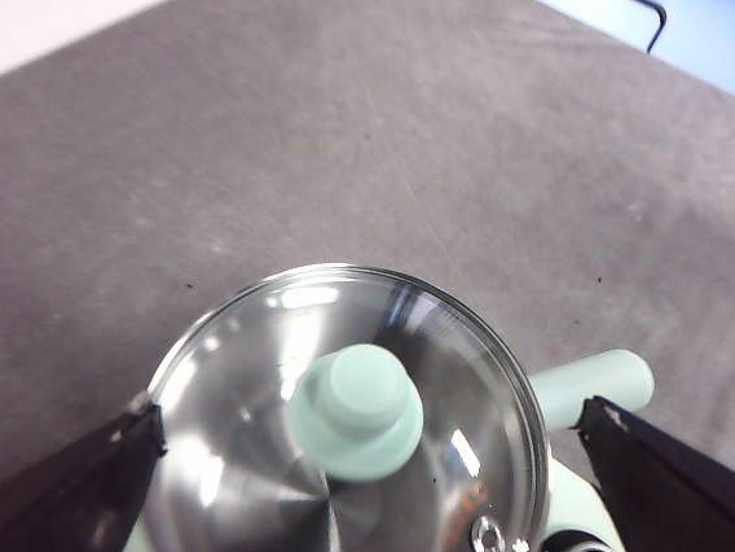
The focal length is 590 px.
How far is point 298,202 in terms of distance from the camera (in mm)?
491

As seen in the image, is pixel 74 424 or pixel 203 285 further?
pixel 203 285

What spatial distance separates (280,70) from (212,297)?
278 mm

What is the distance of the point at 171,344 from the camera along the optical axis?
1.307 feet

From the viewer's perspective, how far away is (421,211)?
50.6 cm

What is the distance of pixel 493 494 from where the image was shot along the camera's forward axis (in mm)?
218

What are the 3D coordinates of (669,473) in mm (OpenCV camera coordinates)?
(46, 30, 89)

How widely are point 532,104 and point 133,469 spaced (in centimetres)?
59.6

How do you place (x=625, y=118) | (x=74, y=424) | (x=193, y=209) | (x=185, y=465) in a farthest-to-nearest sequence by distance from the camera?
1. (x=625, y=118)
2. (x=193, y=209)
3. (x=74, y=424)
4. (x=185, y=465)

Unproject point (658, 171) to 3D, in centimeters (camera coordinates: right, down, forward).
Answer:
(28.8, -10.3, 58.3)

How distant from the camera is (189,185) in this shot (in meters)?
0.48

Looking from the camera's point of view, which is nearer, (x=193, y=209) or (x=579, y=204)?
(x=193, y=209)

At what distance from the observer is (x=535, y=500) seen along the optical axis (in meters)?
0.22

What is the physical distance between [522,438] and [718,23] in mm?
3082

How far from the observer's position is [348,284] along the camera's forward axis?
10.32 inches

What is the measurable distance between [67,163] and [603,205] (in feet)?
1.52

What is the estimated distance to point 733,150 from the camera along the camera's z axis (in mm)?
620

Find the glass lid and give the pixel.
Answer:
(351, 433)
